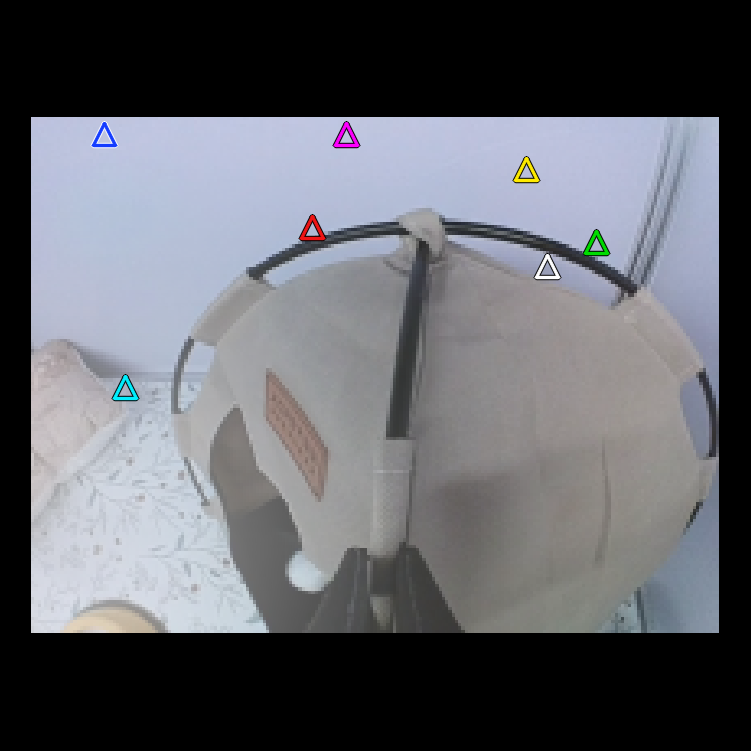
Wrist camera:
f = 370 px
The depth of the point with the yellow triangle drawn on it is 35 cm.
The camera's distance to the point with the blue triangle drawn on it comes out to 32 cm.
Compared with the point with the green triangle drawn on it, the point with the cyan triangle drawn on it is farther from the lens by 18 cm.
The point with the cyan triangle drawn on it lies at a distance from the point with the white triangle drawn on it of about 74 cm.
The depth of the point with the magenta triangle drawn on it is 34 cm.
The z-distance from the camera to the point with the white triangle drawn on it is 43 cm.
